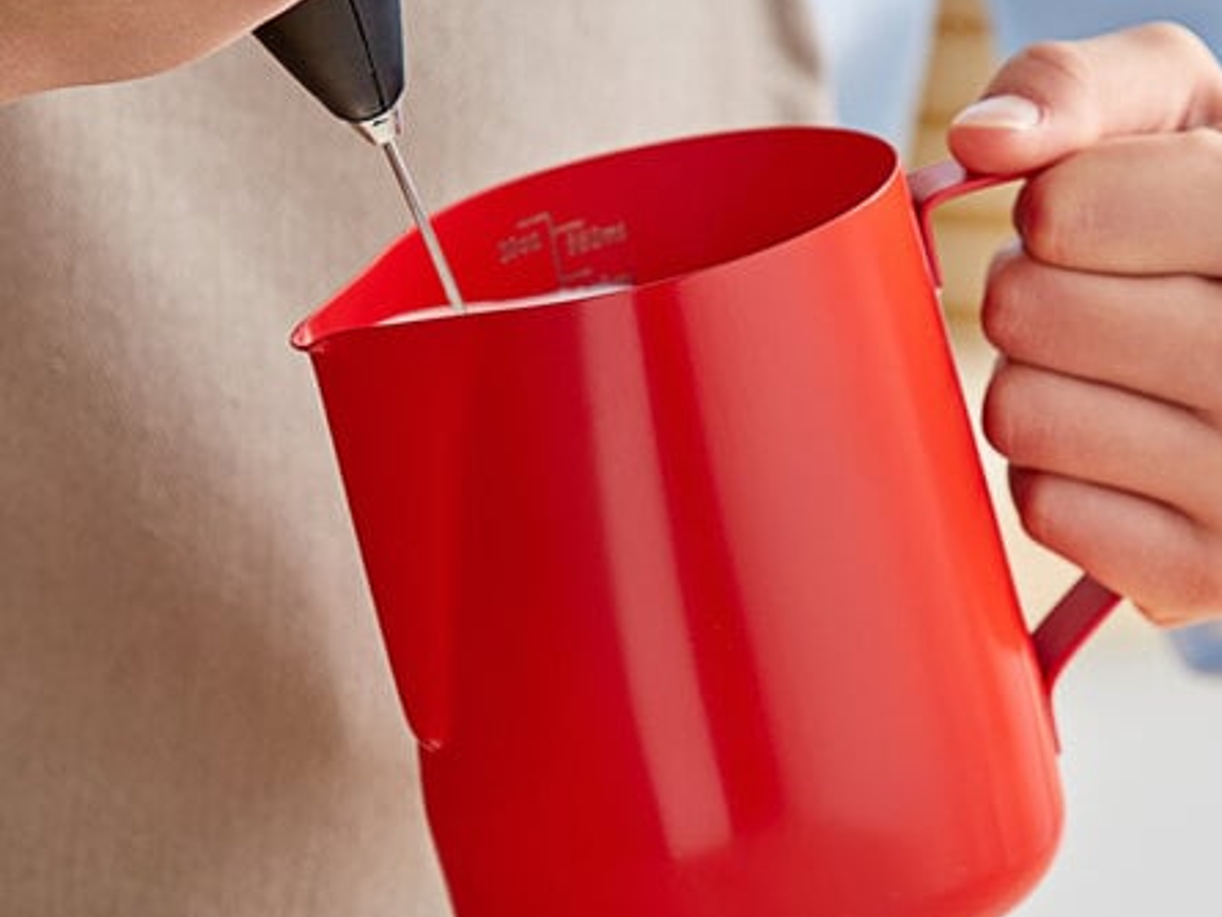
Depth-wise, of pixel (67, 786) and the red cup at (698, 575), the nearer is the red cup at (698, 575).
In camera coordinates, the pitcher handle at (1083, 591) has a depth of 614 mm.
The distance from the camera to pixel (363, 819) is 675 mm.
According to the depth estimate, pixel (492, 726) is 555 mm from the camera.
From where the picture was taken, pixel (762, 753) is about 549 mm away.
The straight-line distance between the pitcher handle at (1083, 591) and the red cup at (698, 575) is 91 mm.
